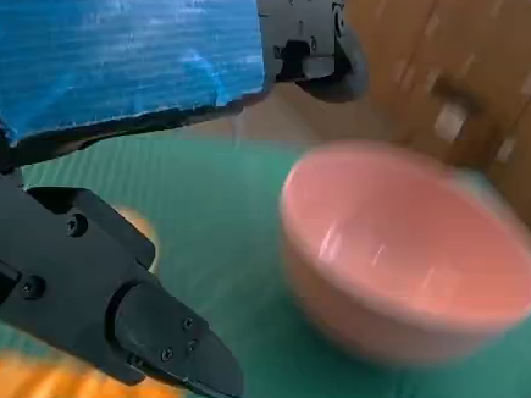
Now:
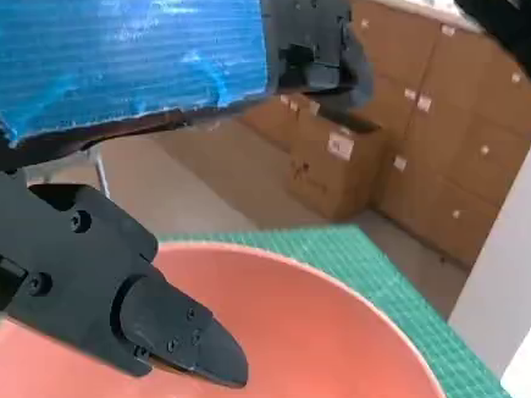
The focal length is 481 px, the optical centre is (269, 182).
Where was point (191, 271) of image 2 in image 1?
[382, 176]
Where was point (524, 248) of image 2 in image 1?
out of view
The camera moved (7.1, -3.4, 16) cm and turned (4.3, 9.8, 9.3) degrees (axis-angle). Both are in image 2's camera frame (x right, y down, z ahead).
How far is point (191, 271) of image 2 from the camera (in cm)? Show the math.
Match in image 1: (382, 176)
Lens distortion: small
Corrected for the turn = (382, 176) rotated by (-4.3, -9.8, -9.3) degrees = (299, 201)
Parallax in x = 299 − 191 = 108 px
Pixels from centre = 299 − 269 = 30 px
Depth = (focal length × move right − pixels from centre × move ahead) ÷ parallax = (481 × 7.1 − 30 × 16) ÷ 108 = (3415.1 − 480) ÷ 108 = 2935.1 ÷ 108 = 27.2 cm
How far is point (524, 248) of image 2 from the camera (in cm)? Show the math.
Match in image 1: out of view, so can't triangulate
Estimated depth ≈ 97.5 cm
